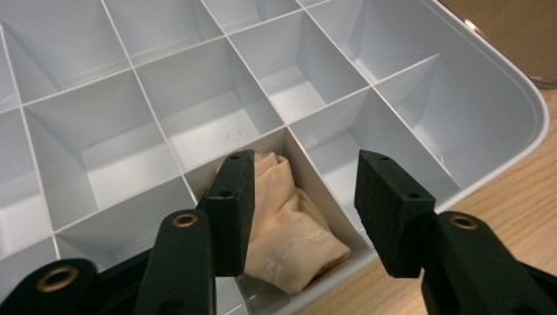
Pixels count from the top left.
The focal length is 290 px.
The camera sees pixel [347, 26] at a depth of 24.3cm.
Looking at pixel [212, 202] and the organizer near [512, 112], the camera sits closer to pixel [212, 202].
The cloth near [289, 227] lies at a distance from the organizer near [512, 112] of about 14.3cm.
